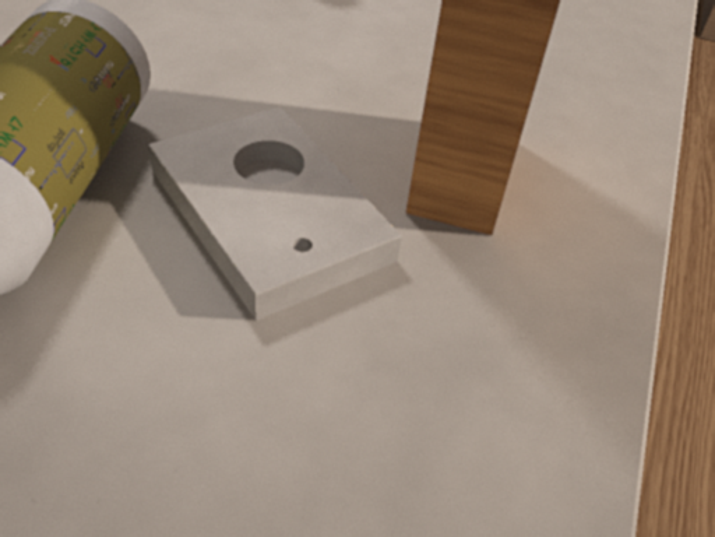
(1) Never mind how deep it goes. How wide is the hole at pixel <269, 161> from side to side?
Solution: About 3.7 cm
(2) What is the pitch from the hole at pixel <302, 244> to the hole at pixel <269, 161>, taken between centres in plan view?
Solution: About 6.3 cm
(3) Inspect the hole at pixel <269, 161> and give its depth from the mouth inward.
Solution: About 1.3 cm
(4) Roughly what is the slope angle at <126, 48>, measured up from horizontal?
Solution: About 57°
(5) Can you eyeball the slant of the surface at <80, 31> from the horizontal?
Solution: About 21°
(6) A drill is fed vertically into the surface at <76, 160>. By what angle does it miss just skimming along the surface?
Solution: About 12°
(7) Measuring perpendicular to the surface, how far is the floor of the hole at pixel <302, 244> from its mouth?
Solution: About 0.6 cm
